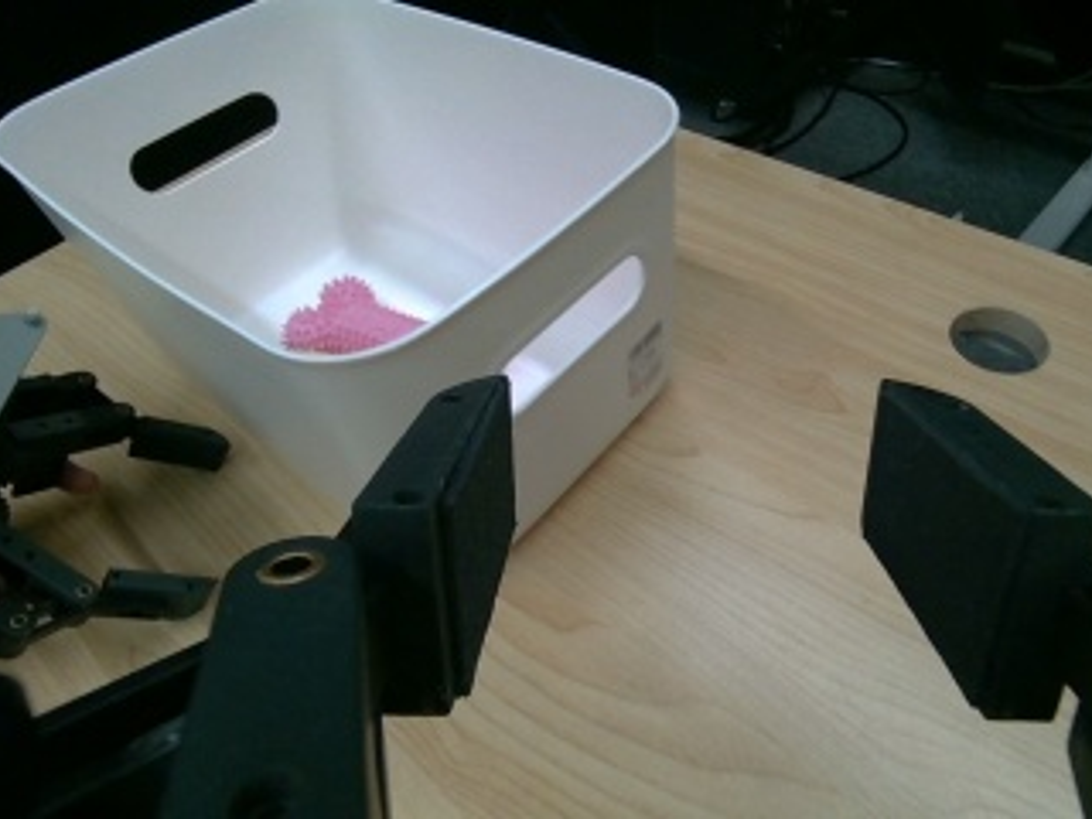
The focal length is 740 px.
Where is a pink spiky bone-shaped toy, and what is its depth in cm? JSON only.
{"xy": [346, 325], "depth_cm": 38.4}
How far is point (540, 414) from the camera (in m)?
0.284
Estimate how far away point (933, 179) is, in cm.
156.7
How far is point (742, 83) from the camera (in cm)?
170.5
